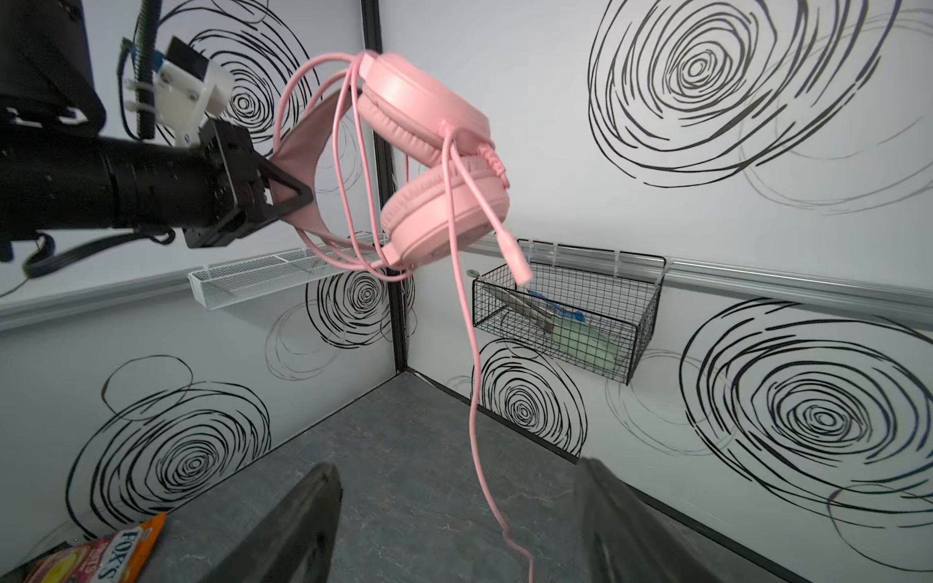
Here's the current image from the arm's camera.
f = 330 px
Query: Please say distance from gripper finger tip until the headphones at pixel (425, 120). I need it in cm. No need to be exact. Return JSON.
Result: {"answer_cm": 20}
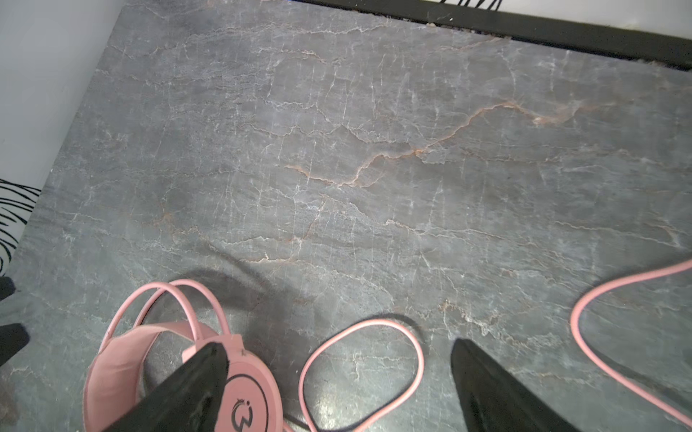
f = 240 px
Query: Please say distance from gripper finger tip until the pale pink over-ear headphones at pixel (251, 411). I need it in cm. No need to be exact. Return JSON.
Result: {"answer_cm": 15}
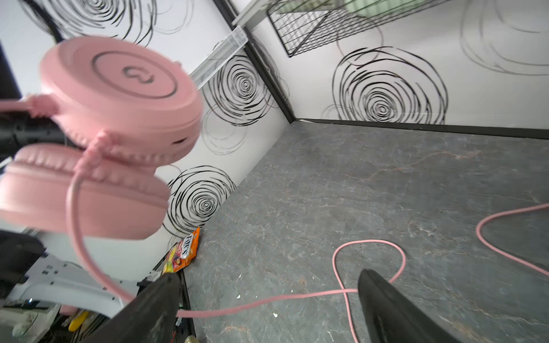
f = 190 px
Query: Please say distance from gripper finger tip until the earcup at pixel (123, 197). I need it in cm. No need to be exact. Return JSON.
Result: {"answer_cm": 11}
